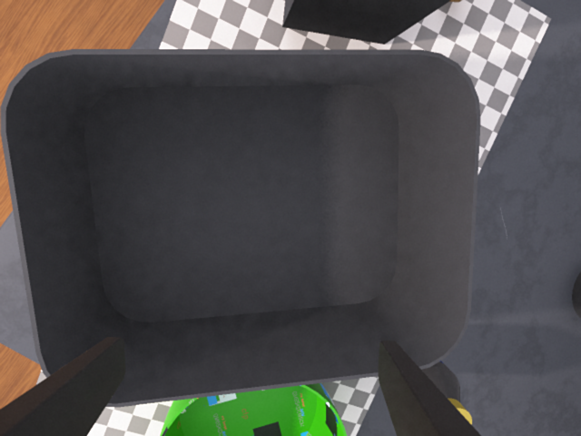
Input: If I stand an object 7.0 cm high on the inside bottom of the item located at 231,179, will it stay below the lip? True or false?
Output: True.
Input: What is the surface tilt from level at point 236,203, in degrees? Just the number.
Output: 0
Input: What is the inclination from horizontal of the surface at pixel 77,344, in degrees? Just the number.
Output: 90
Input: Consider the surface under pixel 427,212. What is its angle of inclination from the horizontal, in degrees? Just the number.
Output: 90
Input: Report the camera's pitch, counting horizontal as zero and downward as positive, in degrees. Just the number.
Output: 77
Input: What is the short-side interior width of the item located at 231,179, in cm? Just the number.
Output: 22.6
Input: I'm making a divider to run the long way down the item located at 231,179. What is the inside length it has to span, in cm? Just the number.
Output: 30.0
